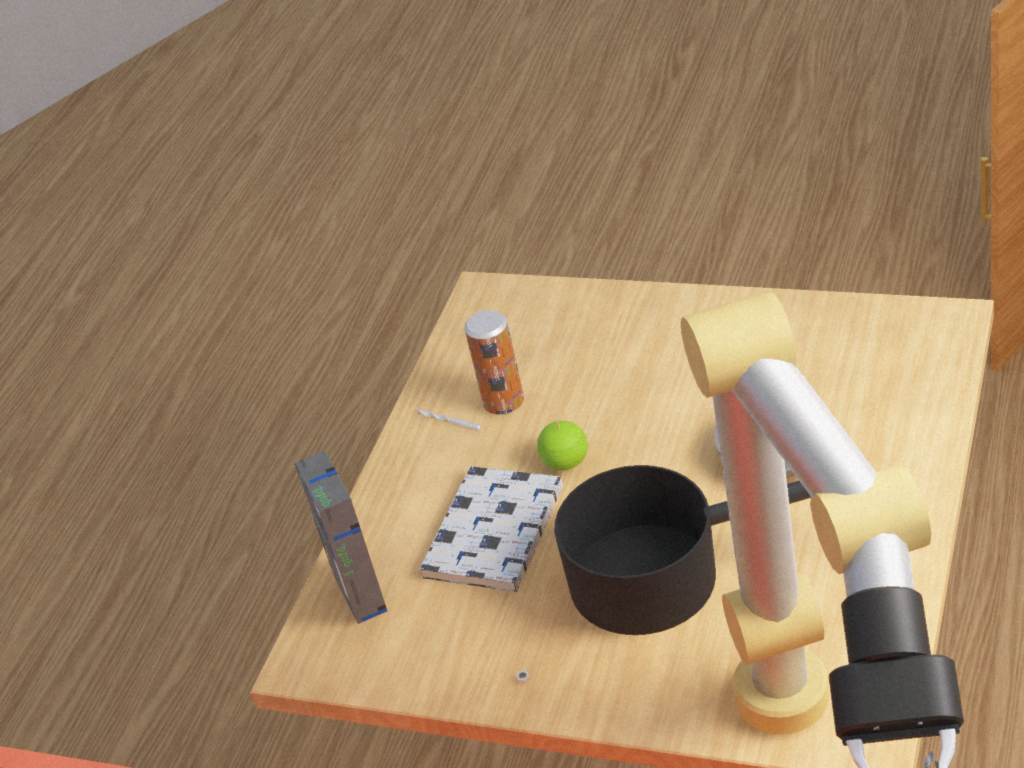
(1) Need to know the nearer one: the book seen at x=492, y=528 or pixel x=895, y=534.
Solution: Pixel x=895, y=534.
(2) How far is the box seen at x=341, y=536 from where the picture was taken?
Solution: 1.95 metres.
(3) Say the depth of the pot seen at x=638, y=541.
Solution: 2.05 metres.
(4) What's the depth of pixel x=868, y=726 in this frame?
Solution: 1.43 metres.
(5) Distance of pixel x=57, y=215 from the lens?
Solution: 4.05 metres.
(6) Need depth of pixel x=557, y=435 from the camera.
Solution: 2.13 metres.
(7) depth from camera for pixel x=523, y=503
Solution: 2.11 metres.
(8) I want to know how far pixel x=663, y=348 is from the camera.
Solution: 2.30 metres.
